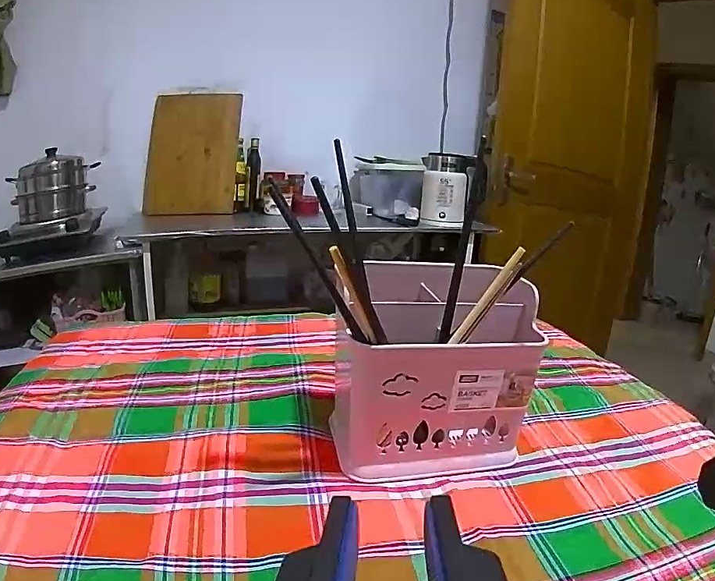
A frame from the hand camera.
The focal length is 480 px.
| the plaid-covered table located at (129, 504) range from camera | 28 centimeters |
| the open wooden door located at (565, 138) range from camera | 168 centimeters |
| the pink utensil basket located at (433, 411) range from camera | 33 centimeters |
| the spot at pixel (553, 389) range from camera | 47 centimeters |
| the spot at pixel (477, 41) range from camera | 182 centimeters |
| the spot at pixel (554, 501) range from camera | 31 centimeters |
